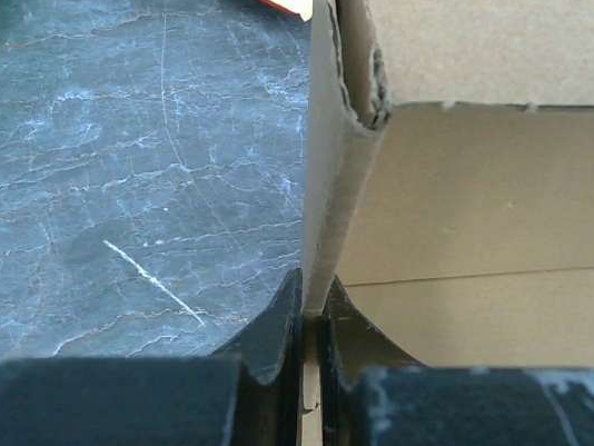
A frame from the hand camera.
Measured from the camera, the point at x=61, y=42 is 28 centimeters away.
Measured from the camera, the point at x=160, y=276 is 23 centimeters away.
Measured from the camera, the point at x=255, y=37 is 29 centimeters away.
